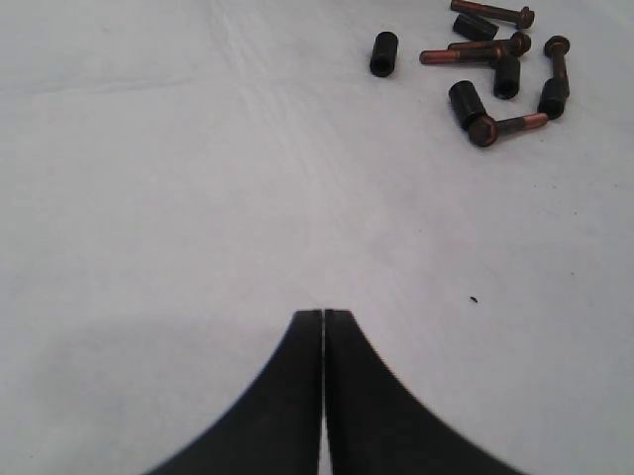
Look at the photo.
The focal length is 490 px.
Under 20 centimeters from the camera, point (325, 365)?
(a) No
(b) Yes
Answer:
(b) Yes
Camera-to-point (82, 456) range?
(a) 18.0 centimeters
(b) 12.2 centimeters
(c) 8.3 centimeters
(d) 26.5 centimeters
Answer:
(a) 18.0 centimeters
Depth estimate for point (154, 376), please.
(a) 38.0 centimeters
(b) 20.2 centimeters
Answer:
(b) 20.2 centimeters
